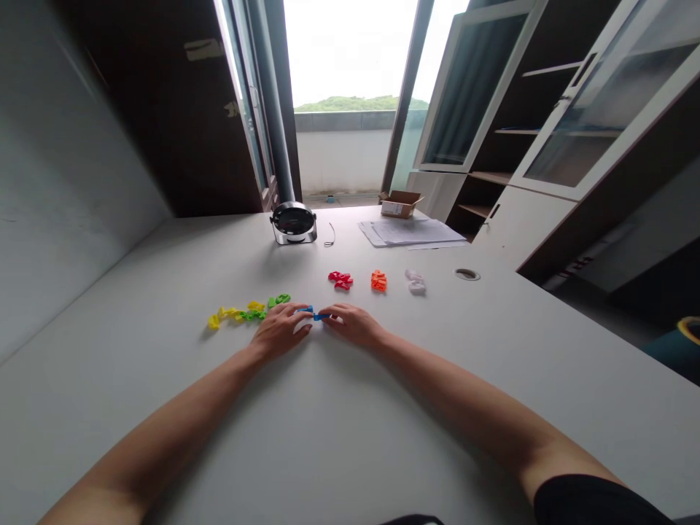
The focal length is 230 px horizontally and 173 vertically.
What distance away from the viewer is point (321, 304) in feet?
1.82

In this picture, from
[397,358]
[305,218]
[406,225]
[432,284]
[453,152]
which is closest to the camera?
[397,358]

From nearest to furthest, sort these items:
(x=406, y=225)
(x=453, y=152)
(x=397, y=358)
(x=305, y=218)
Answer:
(x=397, y=358) → (x=305, y=218) → (x=406, y=225) → (x=453, y=152)

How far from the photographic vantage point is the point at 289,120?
1577 millimetres

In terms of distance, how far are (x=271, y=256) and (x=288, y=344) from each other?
0.41m

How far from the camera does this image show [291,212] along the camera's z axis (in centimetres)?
72.7

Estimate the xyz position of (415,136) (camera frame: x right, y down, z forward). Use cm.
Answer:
(50.5, -133.9, 189.5)

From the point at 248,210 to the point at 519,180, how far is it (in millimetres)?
1607

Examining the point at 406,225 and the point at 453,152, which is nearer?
the point at 406,225

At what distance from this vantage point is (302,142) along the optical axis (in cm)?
249.2

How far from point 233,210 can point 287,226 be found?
1.750 ft

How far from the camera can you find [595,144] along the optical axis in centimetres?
199.3

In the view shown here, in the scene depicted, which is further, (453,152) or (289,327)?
(453,152)

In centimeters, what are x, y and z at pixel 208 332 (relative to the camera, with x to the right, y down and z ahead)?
(-31.4, 20.4, 46.5)

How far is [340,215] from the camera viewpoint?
1051mm

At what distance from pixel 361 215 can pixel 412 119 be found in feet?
4.89

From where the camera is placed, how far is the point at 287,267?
68.0cm

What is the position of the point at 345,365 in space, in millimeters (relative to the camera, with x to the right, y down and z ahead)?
(-11, 250, 422)

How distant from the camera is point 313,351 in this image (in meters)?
0.44

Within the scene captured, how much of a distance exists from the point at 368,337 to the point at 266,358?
0.615 feet

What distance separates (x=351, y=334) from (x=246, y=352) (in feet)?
0.64

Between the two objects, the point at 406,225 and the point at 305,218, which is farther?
the point at 406,225

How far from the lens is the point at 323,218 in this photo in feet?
3.31
